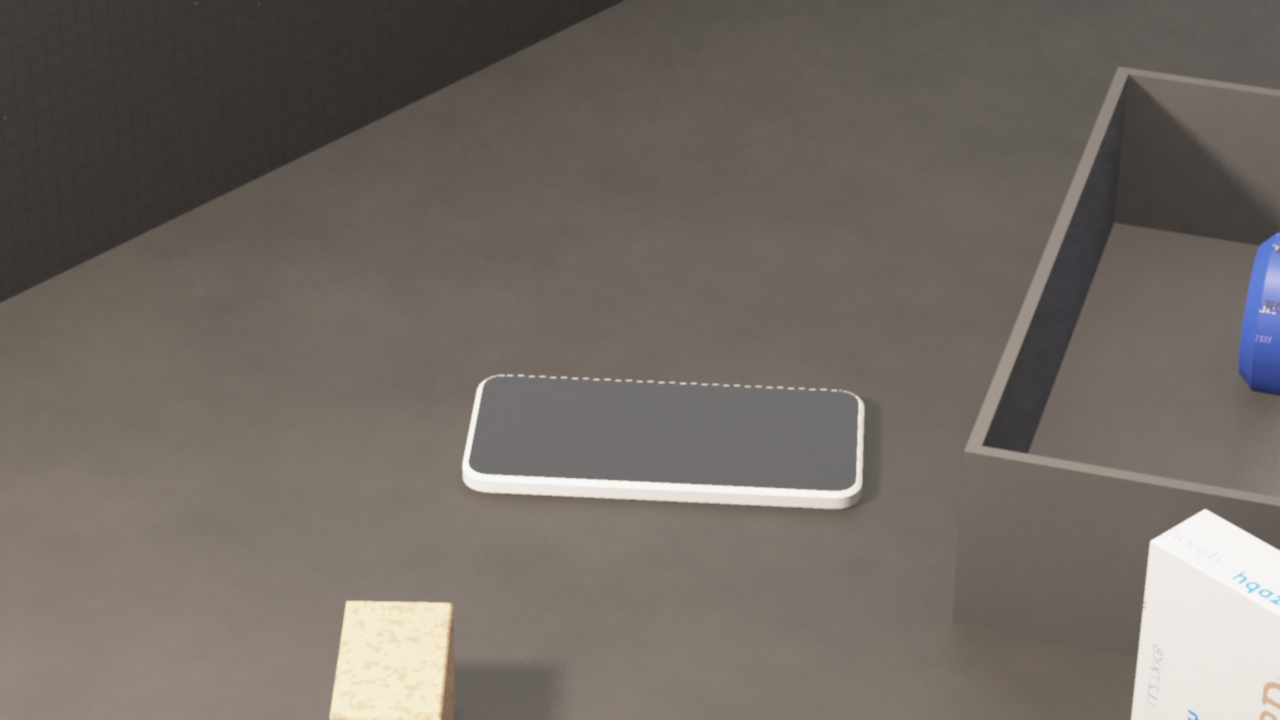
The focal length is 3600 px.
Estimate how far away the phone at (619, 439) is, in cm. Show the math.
Physical span ≈ 15.1 cm
Edge pixels: (469, 432), (862, 451)
Span in the image = √((862 − 469)² + (451 − 432)²) = 393 px
Distance = focal length × physical span / span in the image = 3600 × 15.1 / 393 = 138.3 cm
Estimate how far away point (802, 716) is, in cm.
125.5
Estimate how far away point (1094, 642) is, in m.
1.288
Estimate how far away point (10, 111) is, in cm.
160.6
